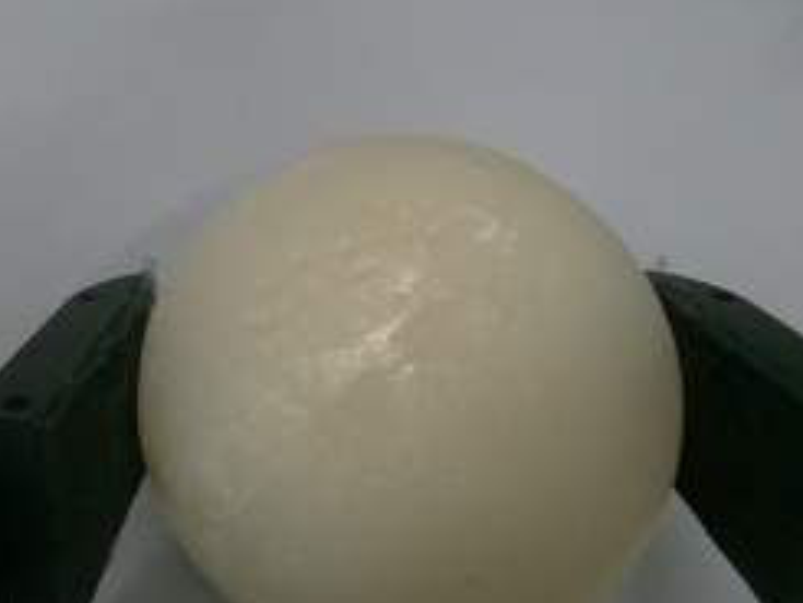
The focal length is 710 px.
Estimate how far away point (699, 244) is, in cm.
12.8
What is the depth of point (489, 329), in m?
0.072
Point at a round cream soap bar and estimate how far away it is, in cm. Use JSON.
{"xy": [411, 398], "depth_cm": 7.0}
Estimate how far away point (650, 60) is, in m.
0.144
